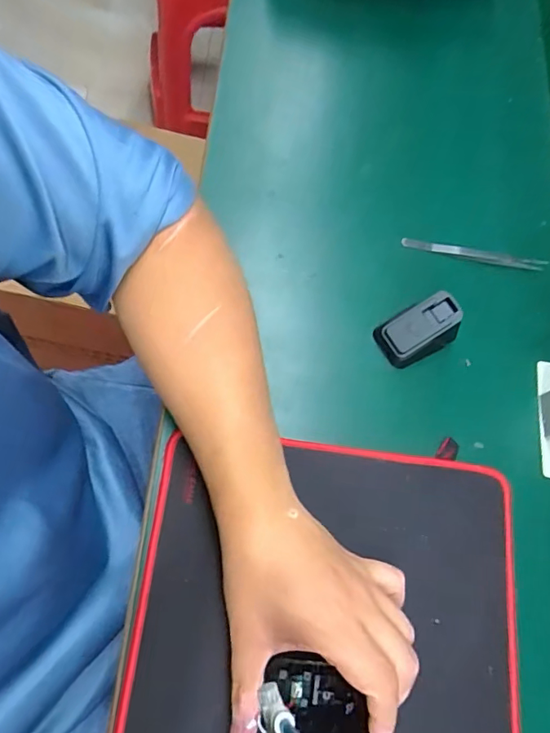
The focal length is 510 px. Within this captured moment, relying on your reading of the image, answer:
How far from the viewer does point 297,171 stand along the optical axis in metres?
0.494

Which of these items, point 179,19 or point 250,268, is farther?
point 179,19

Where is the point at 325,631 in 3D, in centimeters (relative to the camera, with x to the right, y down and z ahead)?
(2.9, 15.0, 28.9)

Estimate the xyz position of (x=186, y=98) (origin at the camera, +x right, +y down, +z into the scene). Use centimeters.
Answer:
(-19.7, -59.8, 115.5)

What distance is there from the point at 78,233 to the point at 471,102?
45.1 centimetres

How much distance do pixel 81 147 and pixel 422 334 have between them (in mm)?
276

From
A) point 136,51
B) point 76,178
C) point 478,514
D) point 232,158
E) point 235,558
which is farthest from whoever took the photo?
point 136,51

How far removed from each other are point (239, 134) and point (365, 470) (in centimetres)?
34.2

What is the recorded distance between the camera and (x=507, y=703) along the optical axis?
34.3cm

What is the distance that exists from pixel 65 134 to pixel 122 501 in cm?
31.3

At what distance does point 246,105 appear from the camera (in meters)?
0.520

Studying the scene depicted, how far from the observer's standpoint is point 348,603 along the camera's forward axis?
0.303 metres

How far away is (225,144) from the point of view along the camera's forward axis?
19.79 inches

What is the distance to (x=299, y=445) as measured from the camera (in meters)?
0.399

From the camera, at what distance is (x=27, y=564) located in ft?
1.003

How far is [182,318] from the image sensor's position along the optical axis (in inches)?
13.43

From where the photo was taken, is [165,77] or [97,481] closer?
[97,481]

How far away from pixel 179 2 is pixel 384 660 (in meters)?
1.145

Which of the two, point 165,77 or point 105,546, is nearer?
point 105,546

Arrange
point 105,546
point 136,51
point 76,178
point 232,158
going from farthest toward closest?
point 136,51
point 232,158
point 105,546
point 76,178

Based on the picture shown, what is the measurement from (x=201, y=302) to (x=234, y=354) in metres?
0.043

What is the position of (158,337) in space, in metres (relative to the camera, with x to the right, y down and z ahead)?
(-0.078, -0.019, 0.345)

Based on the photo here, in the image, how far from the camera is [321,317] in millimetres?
443
